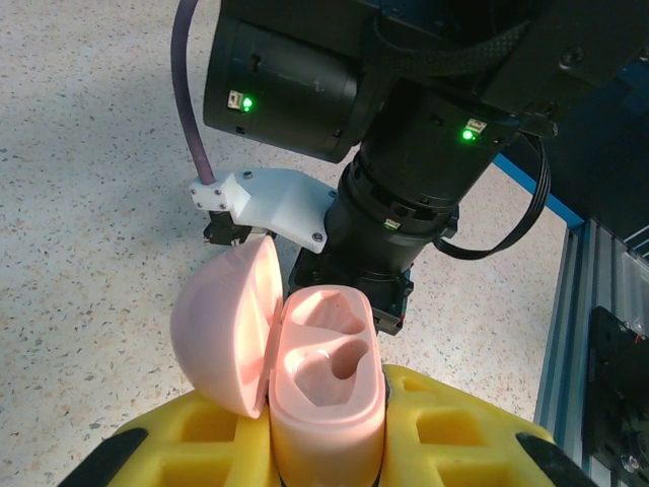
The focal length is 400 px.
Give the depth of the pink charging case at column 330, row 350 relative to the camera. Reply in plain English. From the viewpoint of this photo, the pink charging case at column 330, row 350 is 7.8 centimeters away.
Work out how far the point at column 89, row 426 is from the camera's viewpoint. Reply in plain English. The depth at the point at column 89, row 426 is 20.9 centimeters.
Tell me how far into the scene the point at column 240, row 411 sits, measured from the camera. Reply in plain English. The point at column 240, row 411 appears at a camera distance of 6.2 centimeters.
